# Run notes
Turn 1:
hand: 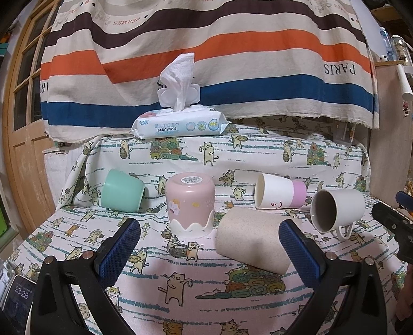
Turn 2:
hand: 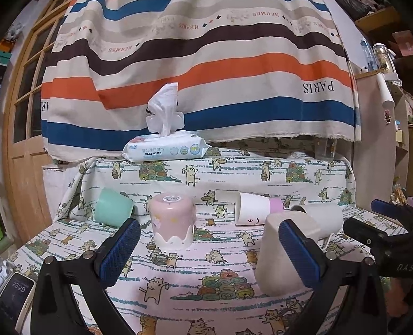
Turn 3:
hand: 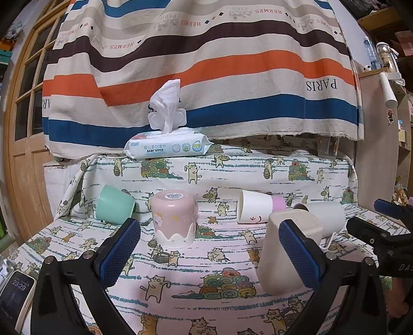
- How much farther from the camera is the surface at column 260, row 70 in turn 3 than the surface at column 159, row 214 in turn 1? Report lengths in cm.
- 6.5 centimeters
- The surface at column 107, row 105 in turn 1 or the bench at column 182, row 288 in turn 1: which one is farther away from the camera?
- The surface at column 107, row 105 in turn 1
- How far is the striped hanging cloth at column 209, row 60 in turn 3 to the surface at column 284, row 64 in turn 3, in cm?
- 21.3 centimeters
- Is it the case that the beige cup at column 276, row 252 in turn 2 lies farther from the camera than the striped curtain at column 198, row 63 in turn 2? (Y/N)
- N
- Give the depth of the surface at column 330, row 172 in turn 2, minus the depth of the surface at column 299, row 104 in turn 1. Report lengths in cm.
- 10.8 centimeters
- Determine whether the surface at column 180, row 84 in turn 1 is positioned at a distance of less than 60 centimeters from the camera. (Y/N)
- Y
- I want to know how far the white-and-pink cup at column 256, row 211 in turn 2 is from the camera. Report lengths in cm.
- 33.8 centimeters
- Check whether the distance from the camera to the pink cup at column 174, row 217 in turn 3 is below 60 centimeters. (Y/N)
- Y
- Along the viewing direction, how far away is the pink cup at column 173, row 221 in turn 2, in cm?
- 26.1 centimeters
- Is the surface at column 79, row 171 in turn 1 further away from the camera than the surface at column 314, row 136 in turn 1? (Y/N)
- N
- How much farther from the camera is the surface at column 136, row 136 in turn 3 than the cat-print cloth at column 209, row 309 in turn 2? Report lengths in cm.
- 25.6 centimeters
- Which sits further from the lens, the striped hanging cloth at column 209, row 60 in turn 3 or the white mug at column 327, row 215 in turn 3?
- The striped hanging cloth
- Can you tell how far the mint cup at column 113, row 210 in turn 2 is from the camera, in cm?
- 32.7 centimeters
